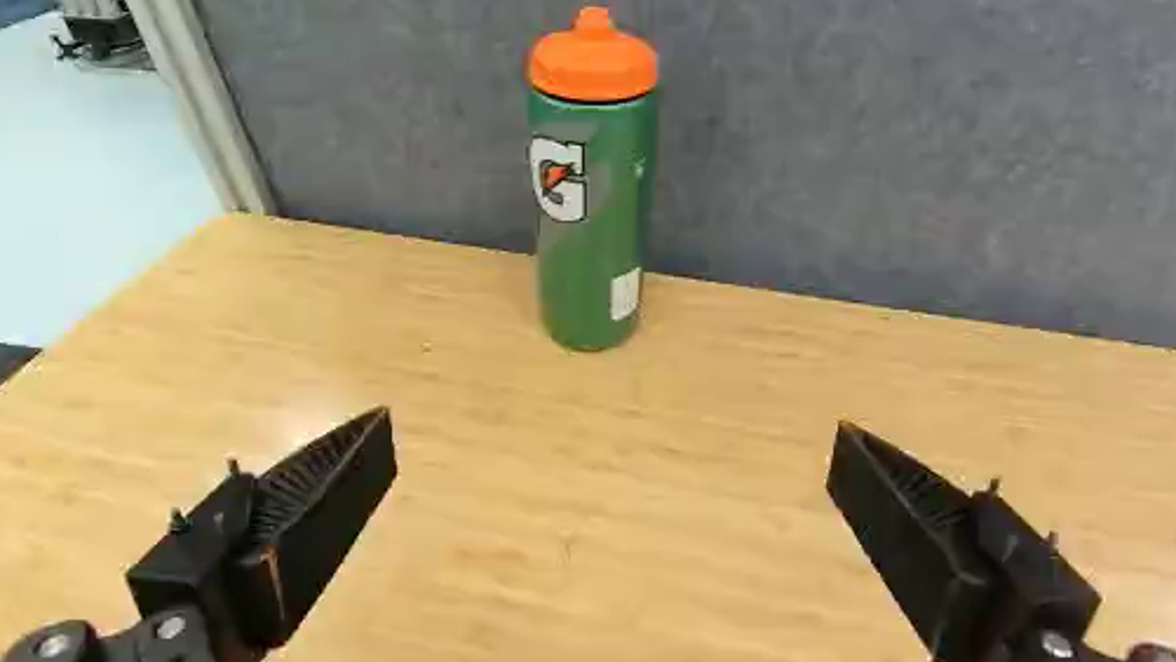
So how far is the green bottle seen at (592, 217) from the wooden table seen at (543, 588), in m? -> 0.202
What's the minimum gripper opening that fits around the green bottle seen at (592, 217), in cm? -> 6.8
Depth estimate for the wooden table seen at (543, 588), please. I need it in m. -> 0.284
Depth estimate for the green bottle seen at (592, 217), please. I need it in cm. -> 32.8
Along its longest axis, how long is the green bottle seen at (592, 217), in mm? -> 217
